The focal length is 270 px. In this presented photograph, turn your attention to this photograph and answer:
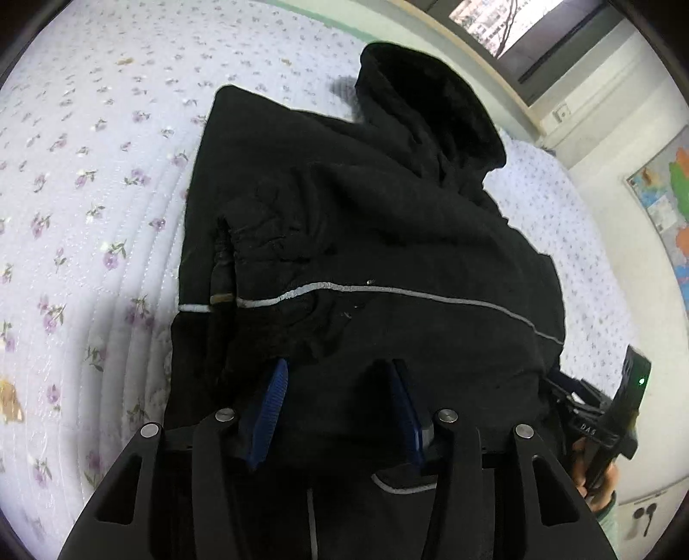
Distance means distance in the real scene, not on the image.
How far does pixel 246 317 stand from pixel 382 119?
0.257 m

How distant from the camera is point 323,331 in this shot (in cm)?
12.5

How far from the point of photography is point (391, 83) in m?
0.279

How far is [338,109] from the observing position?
25.8 centimetres

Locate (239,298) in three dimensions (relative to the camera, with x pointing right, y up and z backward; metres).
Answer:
(-0.045, -0.002, -0.111)

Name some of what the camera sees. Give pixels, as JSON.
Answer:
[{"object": "map", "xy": [663, 206]}, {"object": "black hooded jacket", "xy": [379, 241]}]

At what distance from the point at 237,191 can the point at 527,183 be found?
82.4 centimetres

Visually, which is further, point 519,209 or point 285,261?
point 519,209

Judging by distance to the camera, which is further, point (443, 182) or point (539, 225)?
point (539, 225)

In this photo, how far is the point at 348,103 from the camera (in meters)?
0.275

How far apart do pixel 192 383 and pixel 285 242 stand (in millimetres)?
80

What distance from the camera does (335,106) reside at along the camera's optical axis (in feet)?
0.847

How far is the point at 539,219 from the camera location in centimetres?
55.0

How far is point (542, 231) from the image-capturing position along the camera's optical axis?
1.733 feet

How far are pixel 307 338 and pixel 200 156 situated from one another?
0.126 metres

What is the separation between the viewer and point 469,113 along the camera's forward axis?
0.296m

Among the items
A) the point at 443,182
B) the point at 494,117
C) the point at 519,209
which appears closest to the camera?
the point at 443,182

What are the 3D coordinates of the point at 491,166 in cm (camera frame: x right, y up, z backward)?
(24.2, 20.4, -34.0)
